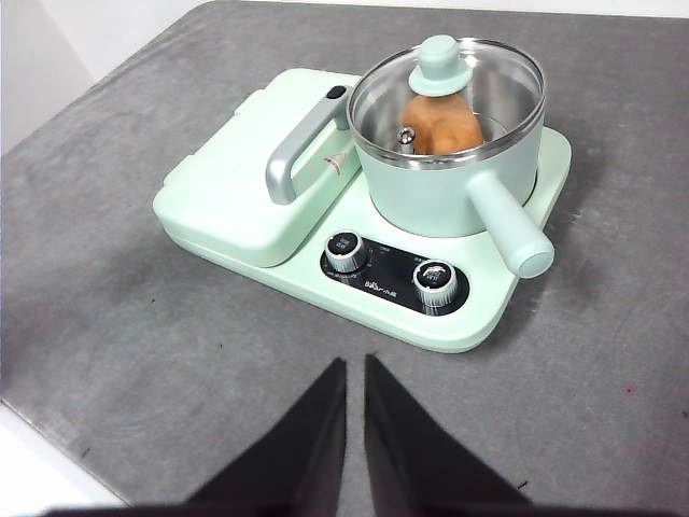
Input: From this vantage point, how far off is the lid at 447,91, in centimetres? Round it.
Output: 38 cm
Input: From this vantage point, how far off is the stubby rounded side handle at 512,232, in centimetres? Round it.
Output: 32 cm
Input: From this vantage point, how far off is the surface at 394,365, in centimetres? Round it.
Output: 41 cm
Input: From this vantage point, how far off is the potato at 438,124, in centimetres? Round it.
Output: 39 cm
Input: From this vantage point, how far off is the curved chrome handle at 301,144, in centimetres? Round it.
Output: 43 cm
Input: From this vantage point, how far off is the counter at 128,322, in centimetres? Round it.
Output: 51 cm
